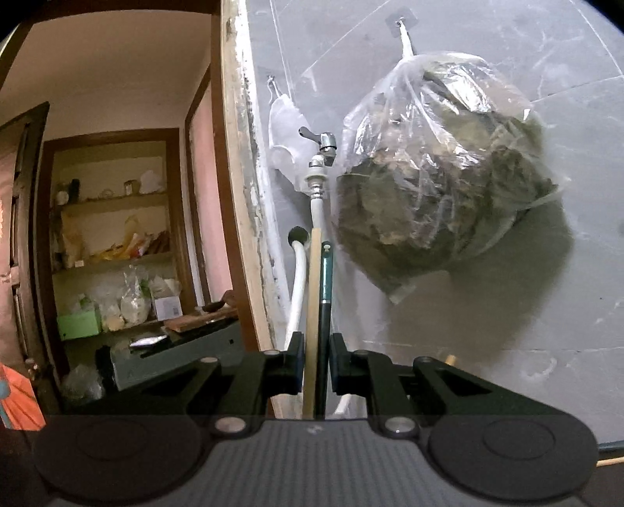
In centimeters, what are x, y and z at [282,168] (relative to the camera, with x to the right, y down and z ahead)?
(-6.4, -18.9, 52.3)

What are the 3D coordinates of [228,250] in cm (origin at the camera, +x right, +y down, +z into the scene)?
(-19.9, -3.9, 63.7)

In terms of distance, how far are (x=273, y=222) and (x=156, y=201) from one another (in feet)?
4.558

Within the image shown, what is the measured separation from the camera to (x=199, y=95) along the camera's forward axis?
4.357 feet

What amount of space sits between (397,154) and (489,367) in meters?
0.305

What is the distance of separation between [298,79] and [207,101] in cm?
98.3

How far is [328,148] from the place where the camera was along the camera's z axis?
1.433ft

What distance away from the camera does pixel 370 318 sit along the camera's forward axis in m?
0.515

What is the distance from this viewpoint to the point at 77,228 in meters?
1.277

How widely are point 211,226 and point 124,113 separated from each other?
1.073 m

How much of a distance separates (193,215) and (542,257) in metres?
1.620

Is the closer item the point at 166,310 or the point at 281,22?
the point at 281,22

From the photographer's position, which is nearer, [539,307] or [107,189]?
[539,307]

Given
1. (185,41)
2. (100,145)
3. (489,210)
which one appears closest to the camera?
(489,210)

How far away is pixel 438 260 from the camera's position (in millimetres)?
265

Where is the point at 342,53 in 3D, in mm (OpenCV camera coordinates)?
(51, -421, 452)

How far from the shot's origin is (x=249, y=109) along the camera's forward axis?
1.856ft

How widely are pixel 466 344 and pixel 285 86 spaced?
2.143 ft

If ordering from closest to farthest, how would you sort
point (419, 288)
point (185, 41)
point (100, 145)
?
1. point (419, 288)
2. point (185, 41)
3. point (100, 145)

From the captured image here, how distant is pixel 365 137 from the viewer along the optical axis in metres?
0.256

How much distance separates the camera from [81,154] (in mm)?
1313

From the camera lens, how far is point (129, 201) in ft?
4.834

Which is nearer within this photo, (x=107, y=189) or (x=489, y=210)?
(x=489, y=210)
